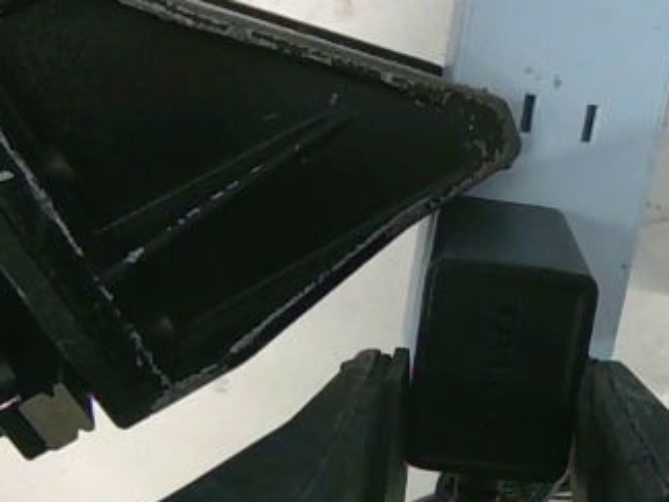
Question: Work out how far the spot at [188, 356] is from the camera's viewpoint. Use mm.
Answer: ~146 mm

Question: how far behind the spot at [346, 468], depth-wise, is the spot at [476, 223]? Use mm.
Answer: ~54 mm

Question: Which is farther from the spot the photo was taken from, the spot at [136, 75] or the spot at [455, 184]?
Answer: the spot at [455, 184]

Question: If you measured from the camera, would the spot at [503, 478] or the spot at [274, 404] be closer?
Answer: the spot at [503, 478]

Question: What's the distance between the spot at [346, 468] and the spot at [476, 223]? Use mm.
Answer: ~66 mm

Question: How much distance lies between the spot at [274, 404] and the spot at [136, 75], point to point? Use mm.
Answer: ~235 mm

